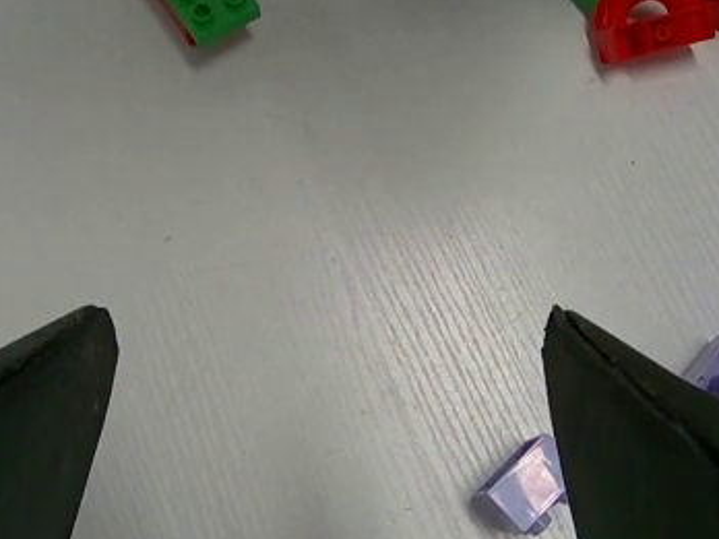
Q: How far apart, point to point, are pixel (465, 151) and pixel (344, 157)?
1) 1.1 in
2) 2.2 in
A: 2
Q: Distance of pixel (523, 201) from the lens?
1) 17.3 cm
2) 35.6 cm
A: 2
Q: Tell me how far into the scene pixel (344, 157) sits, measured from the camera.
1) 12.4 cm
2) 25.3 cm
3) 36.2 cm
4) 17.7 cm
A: 3
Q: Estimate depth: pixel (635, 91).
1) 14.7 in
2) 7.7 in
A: 1
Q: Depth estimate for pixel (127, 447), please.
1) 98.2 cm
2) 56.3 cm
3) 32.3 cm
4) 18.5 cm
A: 3
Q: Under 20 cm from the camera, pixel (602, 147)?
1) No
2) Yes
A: 1
